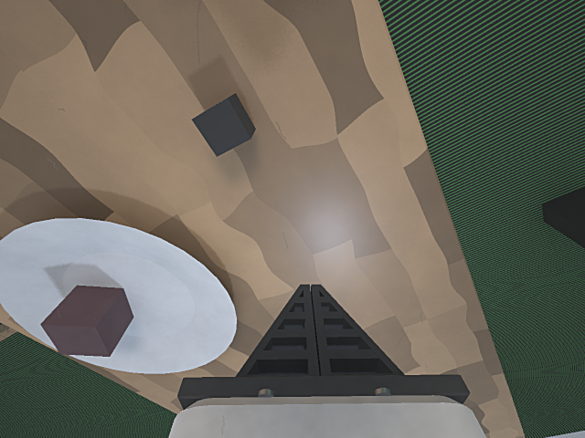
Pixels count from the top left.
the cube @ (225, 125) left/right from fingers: 5.2 centimetres to the left
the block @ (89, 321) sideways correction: 20.2 centimetres to the left
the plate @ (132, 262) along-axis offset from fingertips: 11.4 centimetres
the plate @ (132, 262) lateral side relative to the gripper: left
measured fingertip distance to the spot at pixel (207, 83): 15.6 centimetres
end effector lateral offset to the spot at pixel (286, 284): 1.4 centimetres to the left
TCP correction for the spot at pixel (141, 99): 11.6 centimetres to the left, 7.2 centimetres up
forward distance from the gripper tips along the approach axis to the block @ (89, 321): 7.2 centimetres
